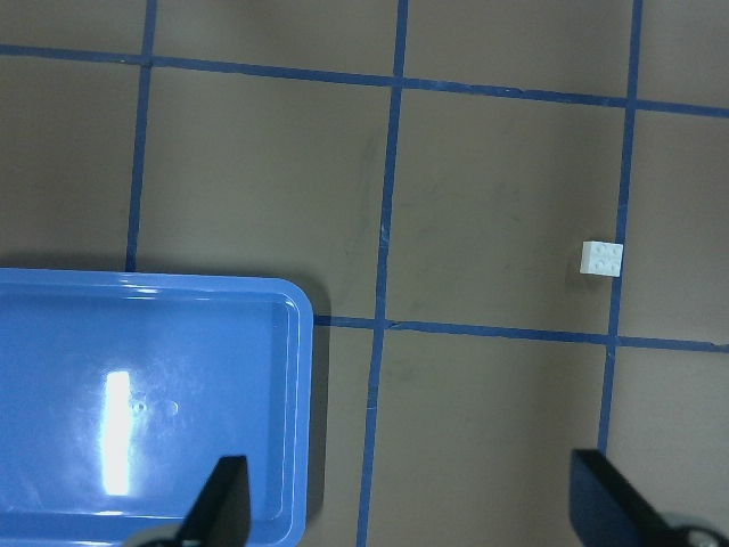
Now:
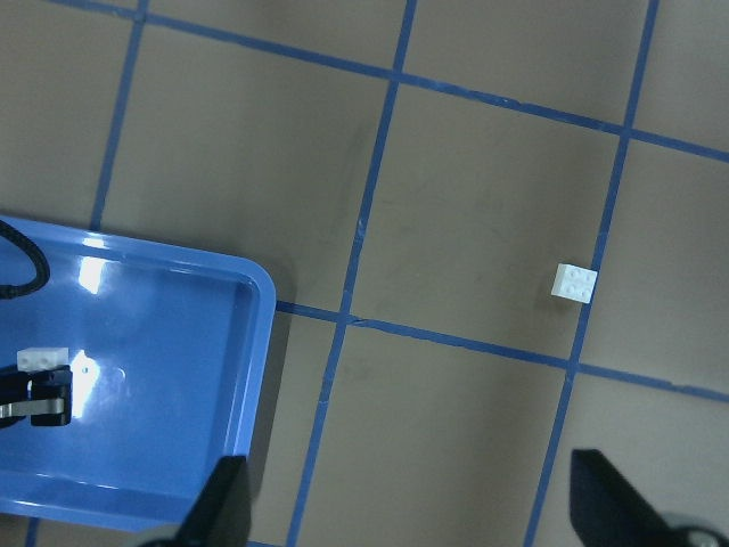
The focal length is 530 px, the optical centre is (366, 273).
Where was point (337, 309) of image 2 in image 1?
[373, 316]
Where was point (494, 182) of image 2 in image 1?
[509, 171]
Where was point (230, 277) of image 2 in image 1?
[265, 299]
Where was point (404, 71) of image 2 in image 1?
[405, 76]
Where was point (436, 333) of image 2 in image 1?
[473, 326]
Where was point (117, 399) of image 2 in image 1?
[174, 431]
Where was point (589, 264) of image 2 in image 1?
[614, 238]
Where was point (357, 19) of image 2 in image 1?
[353, 34]
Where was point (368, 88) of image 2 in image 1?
[372, 97]
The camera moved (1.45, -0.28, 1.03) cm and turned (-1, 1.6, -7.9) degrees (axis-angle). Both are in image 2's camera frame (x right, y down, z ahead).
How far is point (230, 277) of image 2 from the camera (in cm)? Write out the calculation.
Match in image 1: (265, 299)
Lens distortion: small
Corrected for the turn = (265, 299) rotated by (1, -1.6, 7.9) degrees = (248, 275)
Shift in x = 248 - 230 = 18 px
Pixels from centre = 248 - 366 = -118 px
Depth = (focal length * move right - pixels from centre * move ahead) / shift = (530 * 1.45 - (-118) * 1.03) / 18 = (768.5 - (-121.54)) / 18 = 890.04 / 18 = 49.4 cm
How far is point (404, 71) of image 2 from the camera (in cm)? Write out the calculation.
Match in image 1: (405, 76)
Lens distortion: small
Corrected for the turn = (405, 76) rotated by (1, -1.6, 7.9) degrees = (418, 72)
Shift in x = 418 - 404 = 14 px
Pixels from centre = 418 - 366 = 52 px
Depth = (focal length * move right - pixels from centre * move ahead) / shift = (530 * 1.45 - 52 * 1.03) / 14 = (768.5 - 53.56) / 14 = 714.94 / 14 = 51.1 cm
